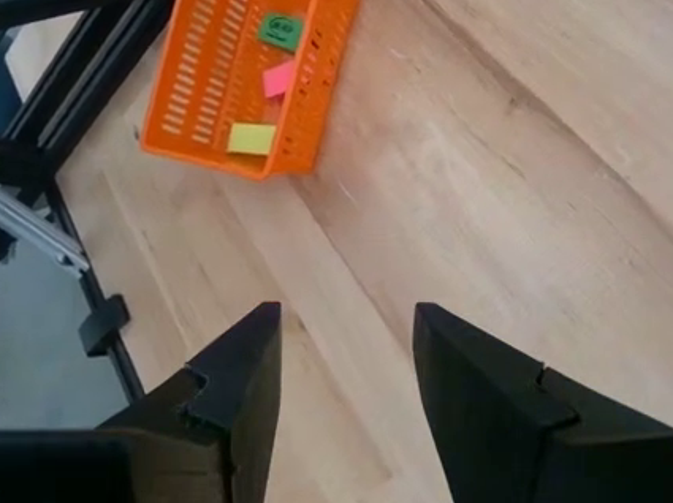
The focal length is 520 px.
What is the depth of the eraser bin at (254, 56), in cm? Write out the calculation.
True size ≈ 11.5 cm
Opposite edges: (168, 29), (337, 73)
Size in pixels = √((337 - 168)² + (73 - 29)²) = 175 px
Distance = focal length × true size / size in pixels = 520 × 11.5 / 175 = 34.2 cm
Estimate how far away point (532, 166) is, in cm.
26.0
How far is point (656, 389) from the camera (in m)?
0.222
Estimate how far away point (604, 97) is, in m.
0.246
